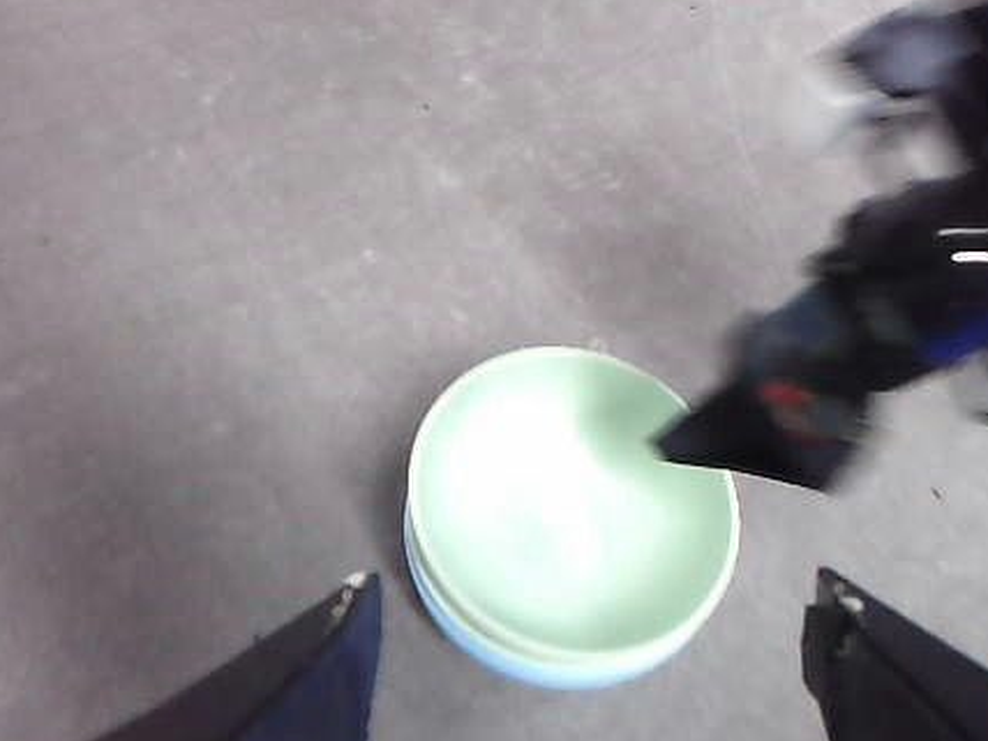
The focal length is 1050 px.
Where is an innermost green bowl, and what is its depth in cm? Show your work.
Location: (575, 543)
Edges: (409, 502), (735, 502)
Size in the image = 735 − 409 = 326 px
True size ≈ 14.4 cm
Distance from the camera = focal length × true size / size in the image = 1050 × 14.4 / 326 = 46.4 cm
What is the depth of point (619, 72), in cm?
71.2
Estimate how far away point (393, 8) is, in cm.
69.6
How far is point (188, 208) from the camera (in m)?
0.57
